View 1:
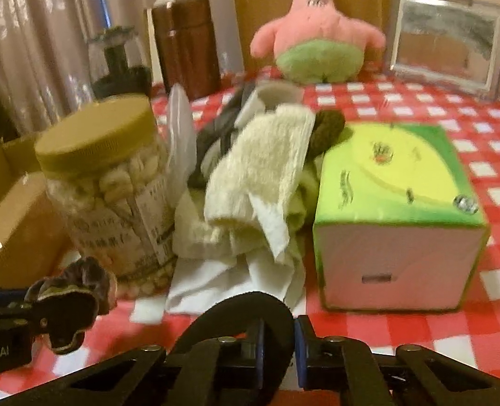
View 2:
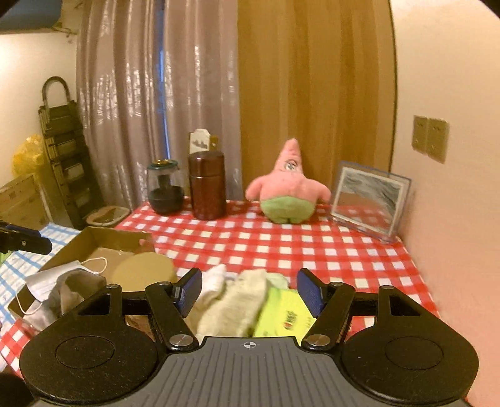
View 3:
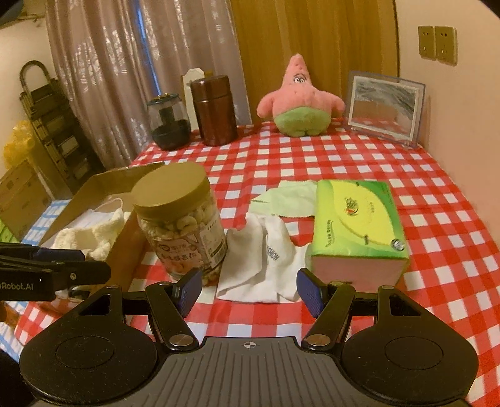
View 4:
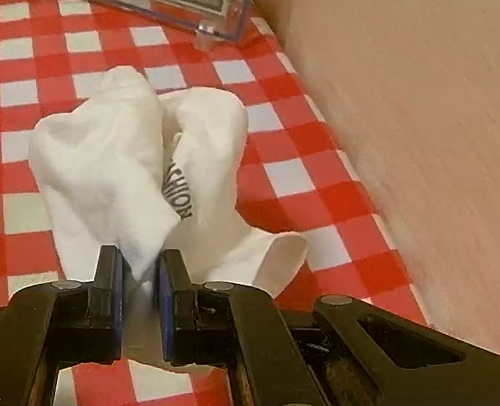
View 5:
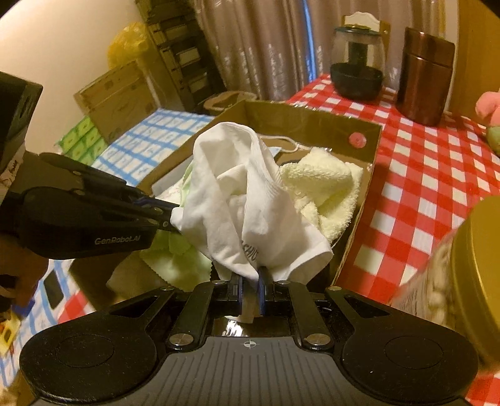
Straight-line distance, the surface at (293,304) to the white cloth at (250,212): 5.5 cm.
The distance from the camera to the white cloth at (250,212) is 11.8 cm.
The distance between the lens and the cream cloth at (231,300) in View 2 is 28.9 cm.
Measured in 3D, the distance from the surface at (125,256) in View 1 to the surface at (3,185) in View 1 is 38.9 cm.
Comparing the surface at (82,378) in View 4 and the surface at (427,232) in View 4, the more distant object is the surface at (427,232) in View 4.
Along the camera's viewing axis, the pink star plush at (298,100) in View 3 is 52.7 cm out.
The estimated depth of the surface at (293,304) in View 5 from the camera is 7.6 cm.
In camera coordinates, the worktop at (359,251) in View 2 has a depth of 52.3 cm.
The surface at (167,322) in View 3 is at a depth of 6.4 cm.
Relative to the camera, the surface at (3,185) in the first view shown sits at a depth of 46.7 cm.
